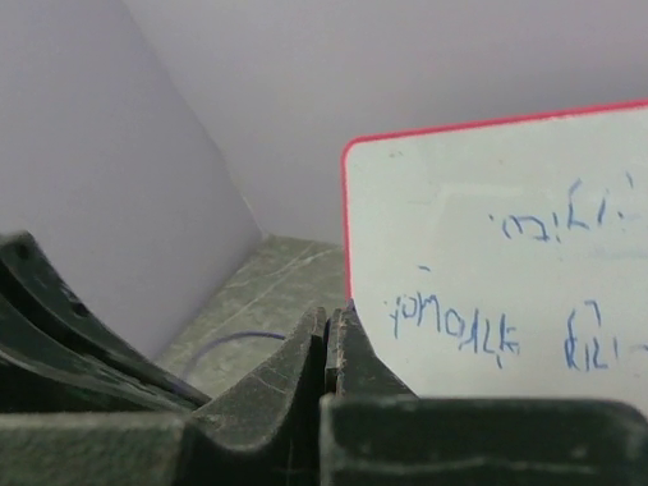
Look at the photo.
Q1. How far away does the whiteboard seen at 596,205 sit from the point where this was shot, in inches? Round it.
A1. Around 18 in.

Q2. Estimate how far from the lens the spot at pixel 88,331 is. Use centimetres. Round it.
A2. Somewhere near 23 cm.

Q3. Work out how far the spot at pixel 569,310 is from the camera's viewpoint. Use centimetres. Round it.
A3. Roughly 48 cm from the viewpoint.

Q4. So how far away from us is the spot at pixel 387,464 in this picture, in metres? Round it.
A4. 0.03 m.

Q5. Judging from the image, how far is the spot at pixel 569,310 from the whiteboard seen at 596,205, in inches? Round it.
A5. Around 4 in.

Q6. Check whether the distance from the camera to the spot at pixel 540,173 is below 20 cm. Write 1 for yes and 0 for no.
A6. 0

